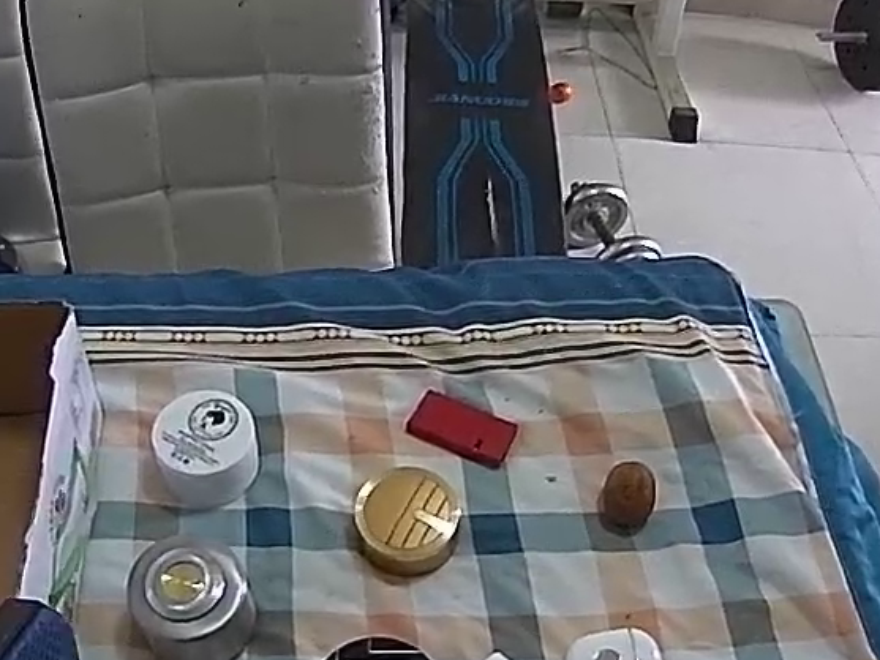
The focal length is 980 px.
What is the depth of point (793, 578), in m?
0.58
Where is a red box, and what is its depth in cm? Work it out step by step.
Location: (462, 428)
Endpoints: (414, 407), (510, 448)
Span in the image = sqrt((510 - 414)^2 + (448 - 407)^2) = 104 px
Physical span: about 7.1 cm
Distance = focal length * physical span / span in the image = 980 * 7.1 / 104 = 66.9 cm
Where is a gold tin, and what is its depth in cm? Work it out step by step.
Location: (409, 520)
Endpoints: (407, 466), (407, 577)
Span in the image = 577 - 466 = 111 px
Physical span: about 7.0 cm
Distance = focal length * physical span / span in the image = 980 * 7.0 / 111 = 61.8 cm
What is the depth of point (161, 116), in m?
1.02
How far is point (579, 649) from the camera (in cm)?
54.7
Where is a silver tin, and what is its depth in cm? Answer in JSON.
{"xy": [190, 602], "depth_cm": 51.0}
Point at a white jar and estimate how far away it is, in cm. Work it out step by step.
Location: (204, 449)
Endpoints: (196, 390), (212, 507)
Span in the image = sqrt((212 - 196)^2 + (507 - 390)^2) = 118 px
Physical span: about 7.8 cm
Distance = focal length * physical span / span in the image = 980 * 7.8 / 118 = 64.8 cm
